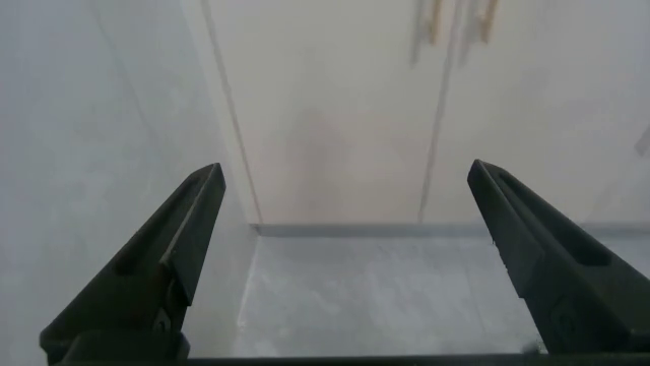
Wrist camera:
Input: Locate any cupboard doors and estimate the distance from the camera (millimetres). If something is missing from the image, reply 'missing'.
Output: 336,103, 631 mm
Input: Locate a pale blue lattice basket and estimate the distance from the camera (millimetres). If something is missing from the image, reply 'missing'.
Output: missing
